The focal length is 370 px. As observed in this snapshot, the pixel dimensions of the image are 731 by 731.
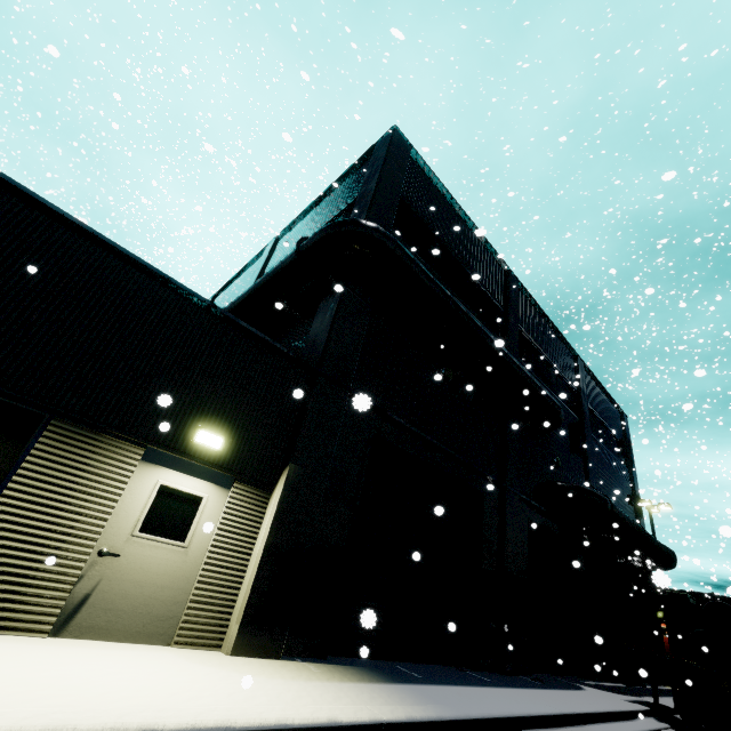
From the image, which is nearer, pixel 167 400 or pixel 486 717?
pixel 167 400

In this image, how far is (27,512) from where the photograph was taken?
445cm

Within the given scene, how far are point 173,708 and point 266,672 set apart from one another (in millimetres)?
2211

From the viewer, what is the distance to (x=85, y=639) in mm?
4562

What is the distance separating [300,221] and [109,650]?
1621 cm

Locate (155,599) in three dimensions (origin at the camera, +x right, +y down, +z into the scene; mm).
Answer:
(-2952, 3290, 5148)

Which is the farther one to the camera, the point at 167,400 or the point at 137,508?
the point at 137,508

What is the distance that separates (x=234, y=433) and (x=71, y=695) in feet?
12.1

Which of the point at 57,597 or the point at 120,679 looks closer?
the point at 120,679

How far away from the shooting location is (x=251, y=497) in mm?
6371

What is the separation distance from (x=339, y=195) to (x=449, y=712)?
48.6 feet

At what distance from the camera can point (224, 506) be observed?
6.06m

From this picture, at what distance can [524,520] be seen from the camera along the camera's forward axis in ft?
41.8

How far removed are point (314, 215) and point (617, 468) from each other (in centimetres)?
2228

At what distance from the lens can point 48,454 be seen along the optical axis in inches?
185

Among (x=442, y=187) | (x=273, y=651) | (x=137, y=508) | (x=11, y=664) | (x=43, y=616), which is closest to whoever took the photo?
(x=11, y=664)

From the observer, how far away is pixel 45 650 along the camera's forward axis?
12.9 ft

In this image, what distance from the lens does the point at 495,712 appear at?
570 cm

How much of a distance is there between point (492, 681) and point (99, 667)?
8365mm

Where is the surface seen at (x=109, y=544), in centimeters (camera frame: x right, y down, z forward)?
(-347, 242, 494)

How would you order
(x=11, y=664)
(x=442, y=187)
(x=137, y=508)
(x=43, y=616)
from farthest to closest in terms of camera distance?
(x=442, y=187), (x=137, y=508), (x=43, y=616), (x=11, y=664)

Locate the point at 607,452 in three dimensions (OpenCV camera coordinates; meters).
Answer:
(14.04, 5.08, 21.25)

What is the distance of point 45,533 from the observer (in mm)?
4504
